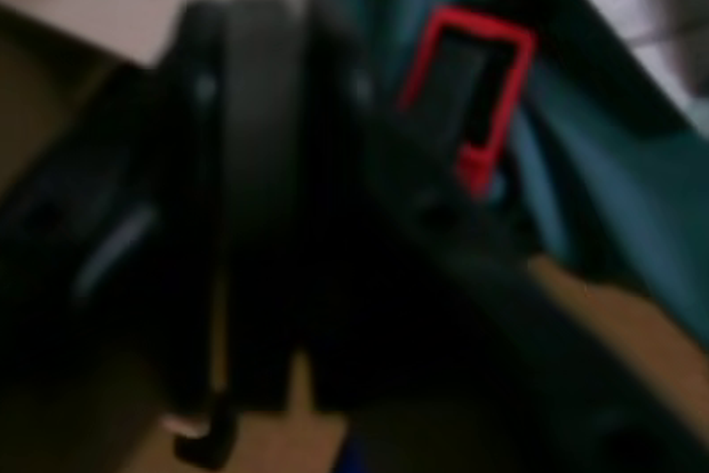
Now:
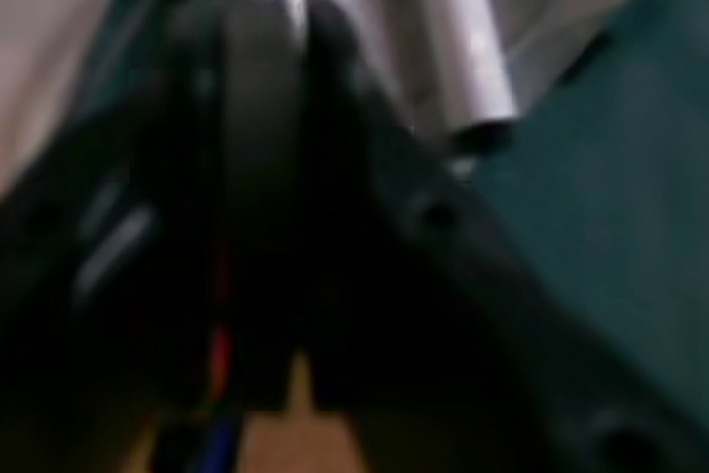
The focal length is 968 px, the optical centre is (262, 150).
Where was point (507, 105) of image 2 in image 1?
out of view
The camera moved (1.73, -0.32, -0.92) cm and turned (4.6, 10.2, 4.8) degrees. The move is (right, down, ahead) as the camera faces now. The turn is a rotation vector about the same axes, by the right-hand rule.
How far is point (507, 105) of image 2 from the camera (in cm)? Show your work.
In image 1: out of view, so can't triangulate
Depth by eye: about 25.1 cm
